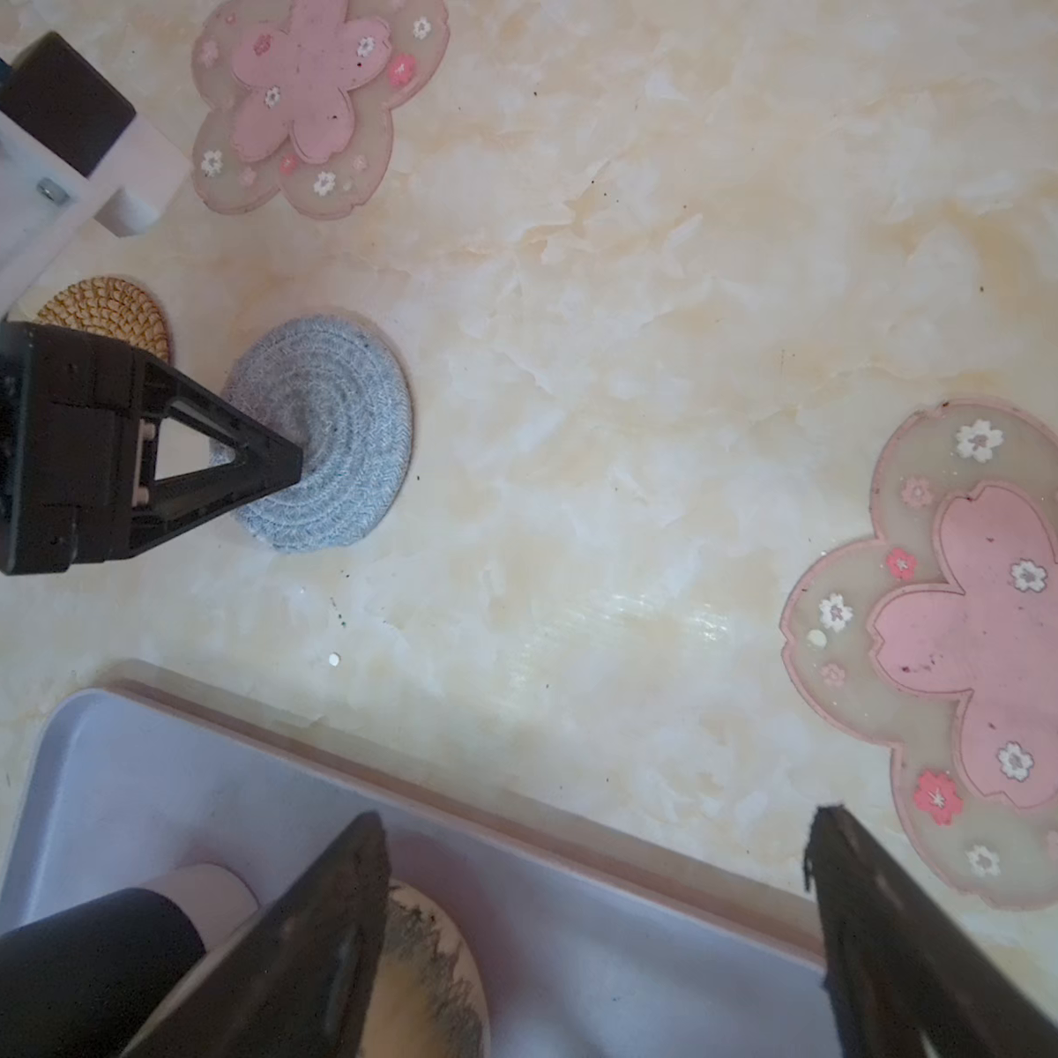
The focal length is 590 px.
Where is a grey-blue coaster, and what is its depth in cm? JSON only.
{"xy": [316, 380], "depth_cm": 28.2}
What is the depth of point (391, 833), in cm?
24.2
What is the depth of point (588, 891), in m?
0.220
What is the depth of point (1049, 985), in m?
0.185
